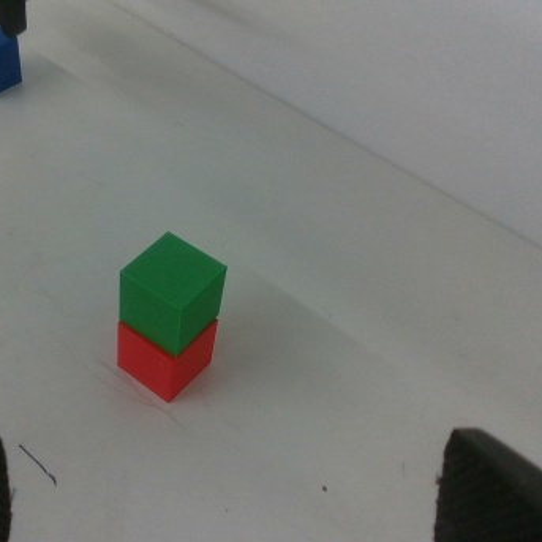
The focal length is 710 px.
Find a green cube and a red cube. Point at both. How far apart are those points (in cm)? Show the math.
Green cube: at (174, 277), depth ≈ 45.1 cm
Red cube: at (166, 372), depth ≈ 48.6 cm
Offset across the image ≈ 6.4 cm
Depth offset = 48.6 - 45.1 = 3.5 cm
Straight-line distance = sqrt(offset across the image^2 + depth offset^2) = sqrt(6.4^2 + 3.5^2) = 7.3 cm
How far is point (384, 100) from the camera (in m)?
0.70
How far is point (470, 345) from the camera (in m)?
0.57
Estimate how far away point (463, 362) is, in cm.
55.7
